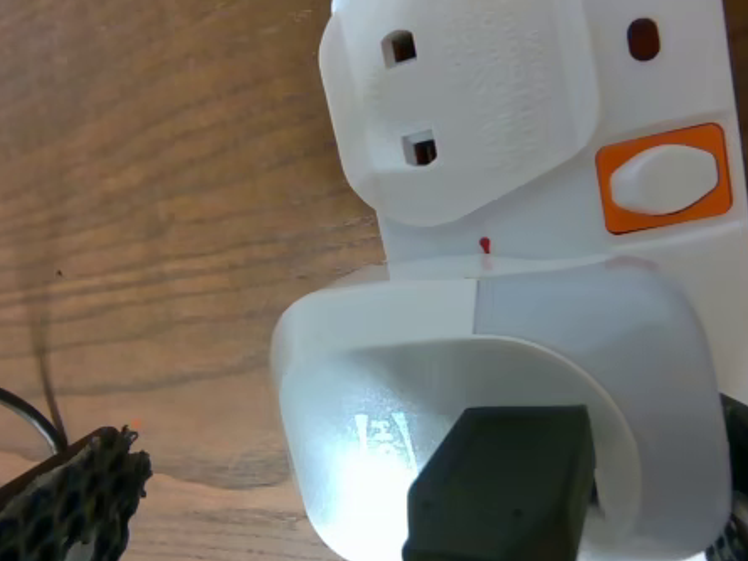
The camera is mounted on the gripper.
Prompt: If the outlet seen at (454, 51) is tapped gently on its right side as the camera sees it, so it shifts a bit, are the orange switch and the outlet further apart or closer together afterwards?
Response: Further apart

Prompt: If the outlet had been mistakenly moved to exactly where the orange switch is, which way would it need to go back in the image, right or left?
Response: Left

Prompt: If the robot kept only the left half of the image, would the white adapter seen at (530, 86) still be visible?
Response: No

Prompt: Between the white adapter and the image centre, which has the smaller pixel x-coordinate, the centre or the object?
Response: The centre

